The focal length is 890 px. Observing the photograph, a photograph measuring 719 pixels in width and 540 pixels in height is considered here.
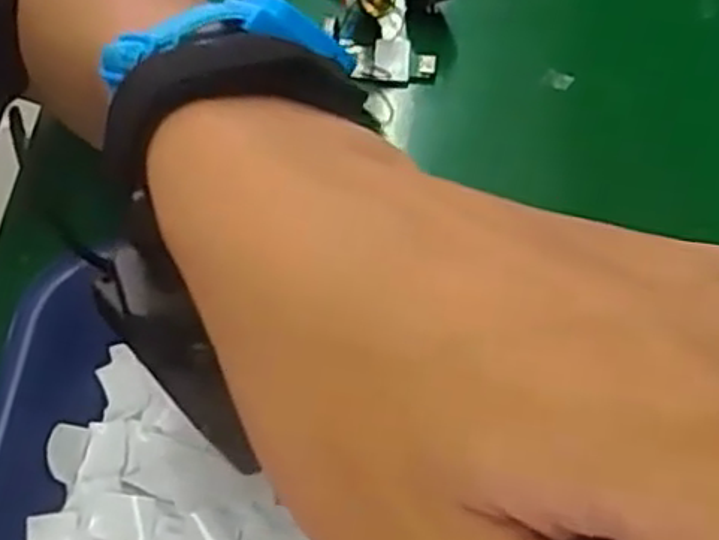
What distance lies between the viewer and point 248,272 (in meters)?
0.145

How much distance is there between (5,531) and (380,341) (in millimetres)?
211

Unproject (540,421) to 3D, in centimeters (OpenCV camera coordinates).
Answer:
(2.3, 1.9, 11.4)

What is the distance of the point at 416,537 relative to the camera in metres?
0.123

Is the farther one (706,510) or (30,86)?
(30,86)

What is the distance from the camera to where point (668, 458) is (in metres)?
0.106

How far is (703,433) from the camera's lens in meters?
0.106

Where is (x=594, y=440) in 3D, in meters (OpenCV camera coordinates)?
(0.029, 0.021, 0.111)

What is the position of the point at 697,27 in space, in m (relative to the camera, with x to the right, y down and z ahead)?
(0.158, -0.113, 0.408)

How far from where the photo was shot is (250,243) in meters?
0.146

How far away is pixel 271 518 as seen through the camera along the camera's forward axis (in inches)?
11.71

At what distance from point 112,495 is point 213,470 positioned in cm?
3.3

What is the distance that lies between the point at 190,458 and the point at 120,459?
24 millimetres

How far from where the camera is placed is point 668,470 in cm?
10.6

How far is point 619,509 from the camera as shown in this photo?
110mm

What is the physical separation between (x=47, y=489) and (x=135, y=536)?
1.30 inches

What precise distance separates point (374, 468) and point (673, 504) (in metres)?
0.041

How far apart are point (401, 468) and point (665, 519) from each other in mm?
35

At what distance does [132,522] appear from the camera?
0.970ft

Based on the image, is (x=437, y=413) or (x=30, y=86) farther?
(x=30, y=86)
